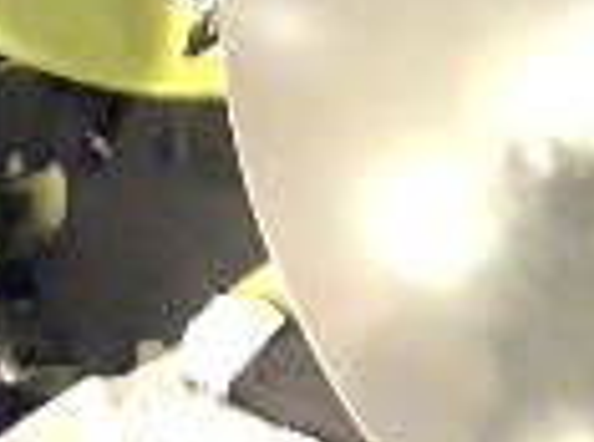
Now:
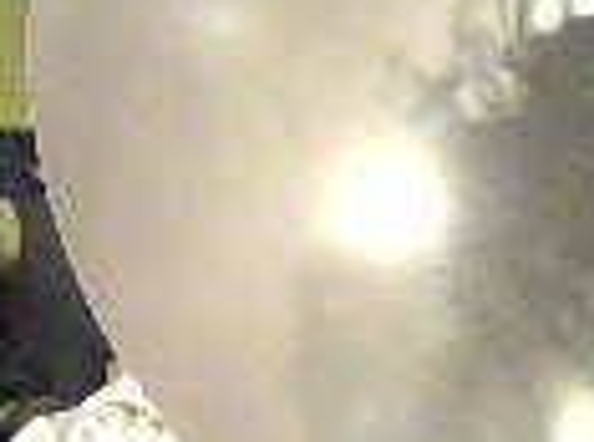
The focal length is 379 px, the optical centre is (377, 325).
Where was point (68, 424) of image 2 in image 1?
[126, 389]
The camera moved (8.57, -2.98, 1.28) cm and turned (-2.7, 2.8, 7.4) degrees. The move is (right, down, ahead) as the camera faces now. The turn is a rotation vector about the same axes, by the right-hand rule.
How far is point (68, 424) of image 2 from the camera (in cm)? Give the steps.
In image 1: (126, 389)
Lens distortion: too large to triangulate
Depth ≈ 46.4 cm
